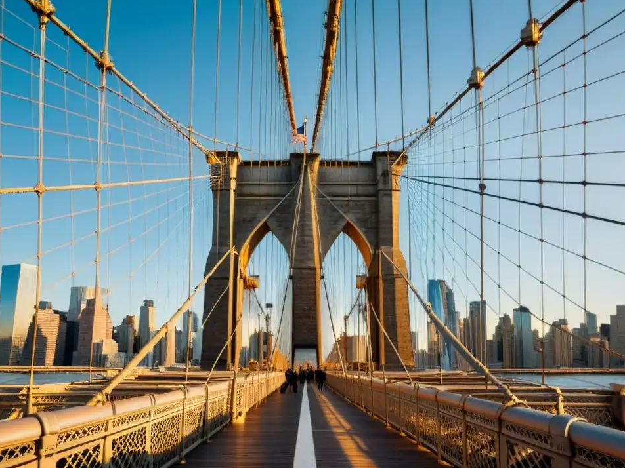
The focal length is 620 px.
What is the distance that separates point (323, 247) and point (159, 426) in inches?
1207

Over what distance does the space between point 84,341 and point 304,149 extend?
1528cm

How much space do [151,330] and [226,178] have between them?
1460 centimetres

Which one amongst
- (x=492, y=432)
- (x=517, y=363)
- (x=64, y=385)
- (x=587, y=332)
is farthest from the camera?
(x=517, y=363)

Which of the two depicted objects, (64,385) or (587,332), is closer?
(587,332)

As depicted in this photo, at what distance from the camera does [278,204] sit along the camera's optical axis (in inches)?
1421

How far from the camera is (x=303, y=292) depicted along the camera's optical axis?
3378 centimetres

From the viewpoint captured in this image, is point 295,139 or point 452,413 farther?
point 295,139

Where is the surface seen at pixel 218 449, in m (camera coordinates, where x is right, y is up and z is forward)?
(-1.02, -2.33, 6.72)

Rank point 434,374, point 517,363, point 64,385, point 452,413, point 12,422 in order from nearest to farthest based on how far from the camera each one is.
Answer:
1. point 12,422
2. point 452,413
3. point 64,385
4. point 517,363
5. point 434,374

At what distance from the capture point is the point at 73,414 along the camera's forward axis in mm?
3422

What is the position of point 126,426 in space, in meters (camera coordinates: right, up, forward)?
(-1.30, -1.35, 4.35)

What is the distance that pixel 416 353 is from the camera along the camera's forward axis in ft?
150

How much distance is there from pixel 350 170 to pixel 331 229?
12.6 ft

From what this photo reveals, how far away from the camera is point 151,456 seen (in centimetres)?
491

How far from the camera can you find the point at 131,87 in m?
11.9

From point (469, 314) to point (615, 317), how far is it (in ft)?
30.2

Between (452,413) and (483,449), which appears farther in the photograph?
(452,413)

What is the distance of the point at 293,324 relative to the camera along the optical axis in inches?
1338

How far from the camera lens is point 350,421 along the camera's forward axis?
10.5m

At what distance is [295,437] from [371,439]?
0.98m

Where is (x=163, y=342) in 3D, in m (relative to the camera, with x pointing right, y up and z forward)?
(-8.19, -5.98, 34.22)

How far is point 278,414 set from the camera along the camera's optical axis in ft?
38.7
